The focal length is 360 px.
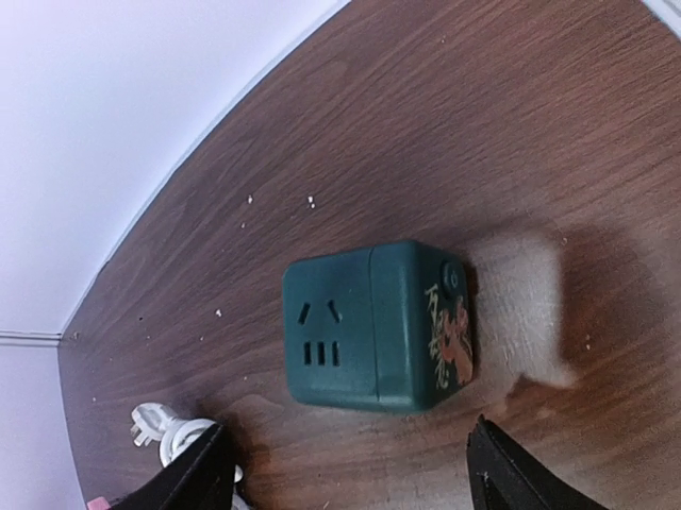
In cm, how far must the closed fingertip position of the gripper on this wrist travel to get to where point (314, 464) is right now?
11.9

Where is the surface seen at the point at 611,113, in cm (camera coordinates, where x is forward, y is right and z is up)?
(11.9, 11.5, 6.0)

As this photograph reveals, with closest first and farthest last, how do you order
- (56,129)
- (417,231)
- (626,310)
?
(626,310), (417,231), (56,129)

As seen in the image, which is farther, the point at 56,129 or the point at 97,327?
the point at 97,327

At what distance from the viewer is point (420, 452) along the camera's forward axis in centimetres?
15.1

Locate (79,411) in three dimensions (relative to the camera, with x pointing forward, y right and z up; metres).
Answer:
(0.524, -0.520, -0.311)

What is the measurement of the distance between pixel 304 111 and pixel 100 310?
1.429 feet

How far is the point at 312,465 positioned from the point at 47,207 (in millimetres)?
410

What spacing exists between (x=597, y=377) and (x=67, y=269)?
0.645m

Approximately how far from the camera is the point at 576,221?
0.414ft

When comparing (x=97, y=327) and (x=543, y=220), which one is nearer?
(x=543, y=220)

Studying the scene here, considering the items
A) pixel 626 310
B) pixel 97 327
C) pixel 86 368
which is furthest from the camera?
pixel 86 368

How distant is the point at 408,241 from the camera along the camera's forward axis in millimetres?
112

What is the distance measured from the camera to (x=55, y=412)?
62.5cm

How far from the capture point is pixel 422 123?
0.174 meters

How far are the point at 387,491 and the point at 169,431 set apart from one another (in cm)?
16.0

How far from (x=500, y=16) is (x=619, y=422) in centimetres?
20.1

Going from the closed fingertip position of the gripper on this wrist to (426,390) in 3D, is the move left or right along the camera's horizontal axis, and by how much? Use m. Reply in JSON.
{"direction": "right", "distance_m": 0.023}

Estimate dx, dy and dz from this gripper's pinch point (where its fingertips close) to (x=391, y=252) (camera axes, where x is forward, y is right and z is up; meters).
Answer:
(0.020, 0.012, 0.055)

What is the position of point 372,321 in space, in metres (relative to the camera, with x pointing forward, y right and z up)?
(0.110, 0.008, -0.021)

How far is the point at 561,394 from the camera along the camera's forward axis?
0.393 feet

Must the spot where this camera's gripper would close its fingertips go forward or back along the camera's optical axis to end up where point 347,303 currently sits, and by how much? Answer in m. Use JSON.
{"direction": "forward", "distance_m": 0.024}

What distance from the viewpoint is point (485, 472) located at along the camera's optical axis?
0.079m

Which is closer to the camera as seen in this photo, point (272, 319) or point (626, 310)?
point (626, 310)

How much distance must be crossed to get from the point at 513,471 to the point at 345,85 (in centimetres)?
21.4

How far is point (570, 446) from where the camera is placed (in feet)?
0.370

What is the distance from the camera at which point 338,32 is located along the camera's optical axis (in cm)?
22.0
